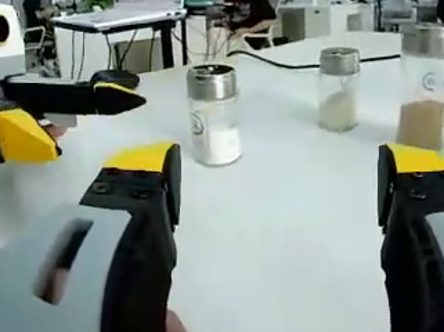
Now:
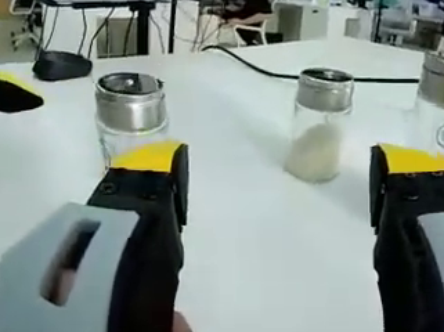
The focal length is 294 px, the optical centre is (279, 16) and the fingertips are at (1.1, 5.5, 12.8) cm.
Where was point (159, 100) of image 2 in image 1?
[232, 77]
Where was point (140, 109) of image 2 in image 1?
[221, 84]
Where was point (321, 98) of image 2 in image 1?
[338, 66]
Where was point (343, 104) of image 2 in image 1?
[354, 68]
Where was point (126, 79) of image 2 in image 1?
[207, 67]
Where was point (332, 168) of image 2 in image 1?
[352, 120]
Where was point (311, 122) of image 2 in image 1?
[331, 90]
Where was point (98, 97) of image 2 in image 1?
[191, 80]
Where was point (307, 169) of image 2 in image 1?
[334, 123]
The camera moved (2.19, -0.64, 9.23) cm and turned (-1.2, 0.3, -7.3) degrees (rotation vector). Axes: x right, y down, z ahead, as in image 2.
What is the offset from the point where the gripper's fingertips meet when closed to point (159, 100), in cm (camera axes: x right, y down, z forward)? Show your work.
In image 1: (232, 77)
Lens distortion: too large to triangulate
Estimated depth ≈ 15.5 cm
Right of the camera ≈ -6.9 cm
Down from the camera ≈ 4.8 cm
From the fingertips = (right, down, depth) - fingertips = (-6.9, 4.8, 15.5) - (1.1, 5.5, 12.8) = (-8.0, -0.7, 2.7) cm
Between the fingers? no
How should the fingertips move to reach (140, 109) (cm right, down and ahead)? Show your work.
In image 1: (221, 84)
Lens distortion: too large to triangulate
Estimated depth ≈ 14.2 cm
Right of the camera ≈ -7.6 cm
Down from the camera ≈ 5.1 cm
From the fingertips = (right, down, depth) - fingertips = (-7.6, 5.1, 14.2) - (1.1, 5.5, 12.8) = (-8.7, -0.4, 1.4) cm
Between the fingers? no
